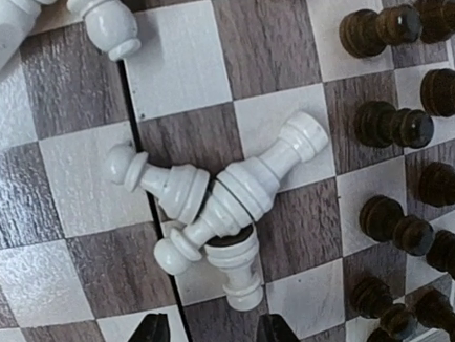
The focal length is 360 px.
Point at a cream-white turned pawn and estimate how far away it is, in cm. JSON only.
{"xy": [245, 189], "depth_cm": 9.0}
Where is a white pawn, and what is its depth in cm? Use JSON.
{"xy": [177, 187], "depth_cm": 8.9}
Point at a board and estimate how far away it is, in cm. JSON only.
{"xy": [21, 259], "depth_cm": 9.9}
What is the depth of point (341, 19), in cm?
10.5
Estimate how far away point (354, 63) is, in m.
0.107
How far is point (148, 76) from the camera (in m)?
0.098
